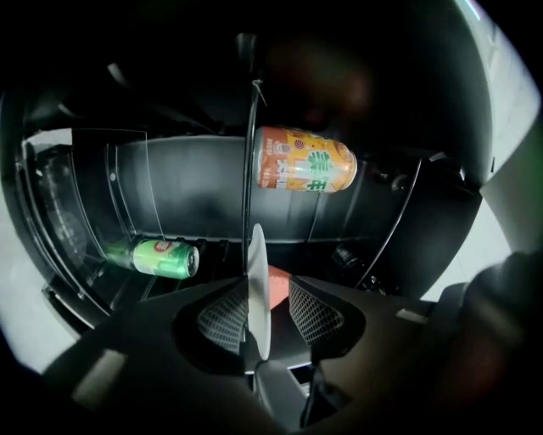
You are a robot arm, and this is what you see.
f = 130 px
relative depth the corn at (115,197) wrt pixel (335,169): Not in this picture
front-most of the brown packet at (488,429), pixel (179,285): Not found
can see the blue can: No
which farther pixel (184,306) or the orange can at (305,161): The orange can at (305,161)
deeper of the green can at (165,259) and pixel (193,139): Pixel (193,139)
